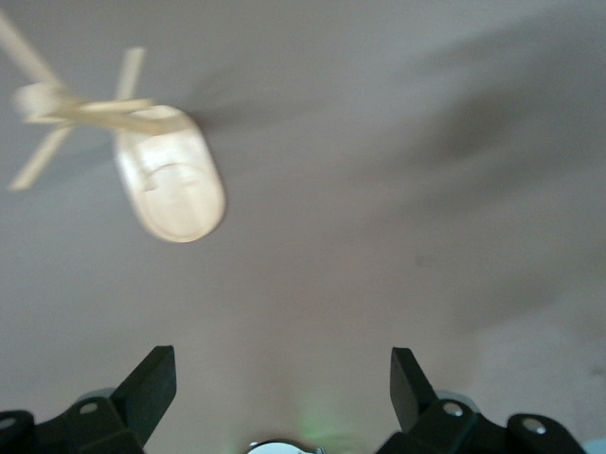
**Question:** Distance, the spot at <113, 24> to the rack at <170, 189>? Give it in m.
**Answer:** 0.256

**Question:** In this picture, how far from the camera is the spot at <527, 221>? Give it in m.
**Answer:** 0.664

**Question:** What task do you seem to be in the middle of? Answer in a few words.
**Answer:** Possibly hanging something on a stand

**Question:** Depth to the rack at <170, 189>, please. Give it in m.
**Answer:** 0.586

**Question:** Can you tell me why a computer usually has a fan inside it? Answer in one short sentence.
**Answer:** The fan moves air over the hot parts to keep them from overheating.

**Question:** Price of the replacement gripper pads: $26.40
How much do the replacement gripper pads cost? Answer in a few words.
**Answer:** 26.40 dollars

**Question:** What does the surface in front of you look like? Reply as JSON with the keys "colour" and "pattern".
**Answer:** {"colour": "grey", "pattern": "plain with blurry shadows"}

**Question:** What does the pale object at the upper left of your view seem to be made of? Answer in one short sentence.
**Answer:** It seems to be made of light-coloured wood.

